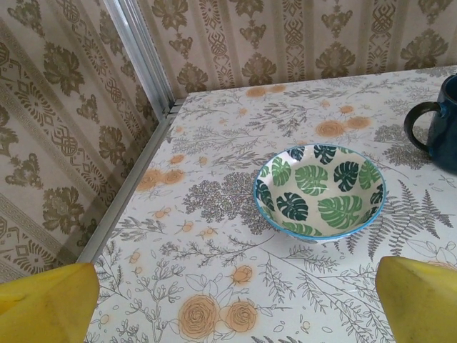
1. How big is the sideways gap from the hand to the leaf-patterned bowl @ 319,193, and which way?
Right by 9.8 centimeters.
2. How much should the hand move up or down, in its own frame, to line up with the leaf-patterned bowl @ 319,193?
Down by 8.8 centimeters.
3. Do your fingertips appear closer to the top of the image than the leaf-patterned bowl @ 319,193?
No.
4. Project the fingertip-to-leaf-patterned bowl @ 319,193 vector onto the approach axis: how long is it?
20.5 centimeters.
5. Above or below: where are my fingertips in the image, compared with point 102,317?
Above.
